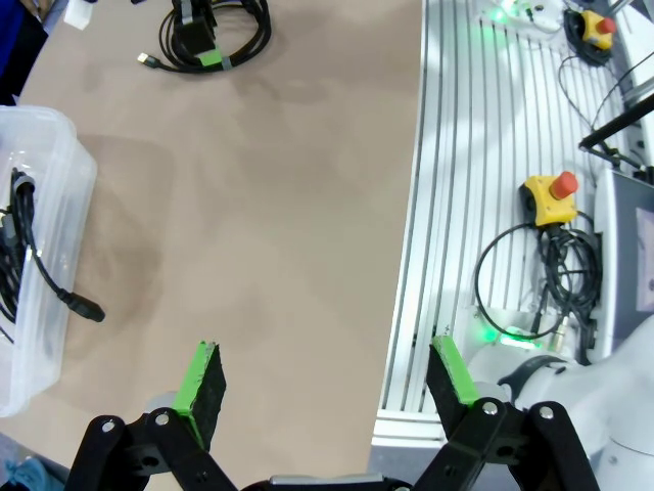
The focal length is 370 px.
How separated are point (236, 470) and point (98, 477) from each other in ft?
1.21

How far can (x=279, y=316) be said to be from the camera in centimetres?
39.4

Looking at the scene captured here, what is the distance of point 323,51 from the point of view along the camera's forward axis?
43.1 cm

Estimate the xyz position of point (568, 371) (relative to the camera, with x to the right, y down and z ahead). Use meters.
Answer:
(0.278, 0.137, 0.346)

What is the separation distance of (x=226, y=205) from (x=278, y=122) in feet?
0.38

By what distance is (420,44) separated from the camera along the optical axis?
17.43 inches

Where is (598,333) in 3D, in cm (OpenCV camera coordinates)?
(49.1, 14.7, 52.9)

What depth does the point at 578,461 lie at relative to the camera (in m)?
0.07

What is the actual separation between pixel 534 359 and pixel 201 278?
1.402 feet

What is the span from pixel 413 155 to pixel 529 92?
1.351ft

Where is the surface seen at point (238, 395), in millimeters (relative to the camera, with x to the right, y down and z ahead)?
(-96, 158, 382)

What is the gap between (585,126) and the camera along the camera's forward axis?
617 millimetres

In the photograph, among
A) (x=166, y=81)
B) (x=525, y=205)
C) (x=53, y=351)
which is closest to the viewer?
(x=53, y=351)

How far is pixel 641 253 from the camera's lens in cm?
52.8

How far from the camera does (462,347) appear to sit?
21.64 inches

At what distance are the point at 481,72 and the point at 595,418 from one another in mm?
613

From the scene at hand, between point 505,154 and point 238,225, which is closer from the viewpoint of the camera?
point 238,225

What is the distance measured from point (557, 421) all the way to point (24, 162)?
0.59 m

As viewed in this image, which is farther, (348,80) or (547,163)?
(547,163)

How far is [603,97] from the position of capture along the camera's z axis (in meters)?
0.63

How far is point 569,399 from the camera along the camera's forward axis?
303 millimetres

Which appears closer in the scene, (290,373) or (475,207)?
(290,373)

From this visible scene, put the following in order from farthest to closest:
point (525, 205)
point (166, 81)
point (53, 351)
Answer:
point (525, 205) > point (166, 81) > point (53, 351)
